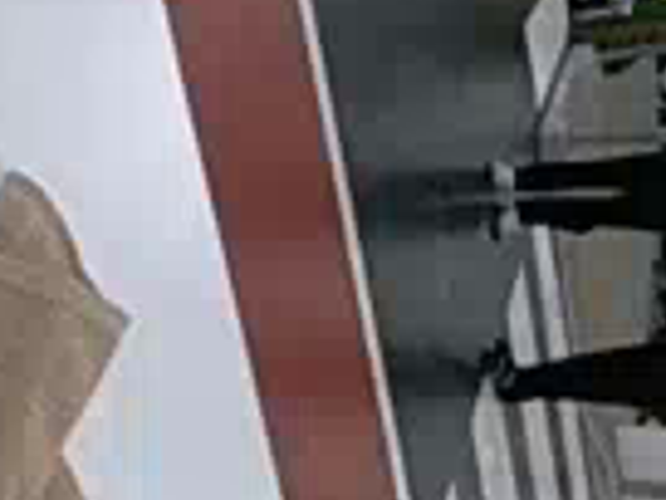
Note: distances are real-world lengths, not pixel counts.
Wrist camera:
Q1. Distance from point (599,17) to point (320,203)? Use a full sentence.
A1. The segment joining point (320,203) and point (599,17) has a length of 5.99 m.

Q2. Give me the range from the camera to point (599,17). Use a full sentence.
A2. The range from the camera to point (599,17) is 8.55 m.

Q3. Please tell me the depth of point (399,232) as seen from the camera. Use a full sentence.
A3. Looking through the camera, point (399,232) is about 3.92 m away.

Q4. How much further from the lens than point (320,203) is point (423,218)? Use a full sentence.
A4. Point (423,218) is more remote from the camera than point (320,203) by 1.05 m.

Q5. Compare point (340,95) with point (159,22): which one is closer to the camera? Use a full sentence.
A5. Of point (340,95) and point (159,22), the lower depth value goes to point (159,22).

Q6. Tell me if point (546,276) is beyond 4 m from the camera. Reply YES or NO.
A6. YES

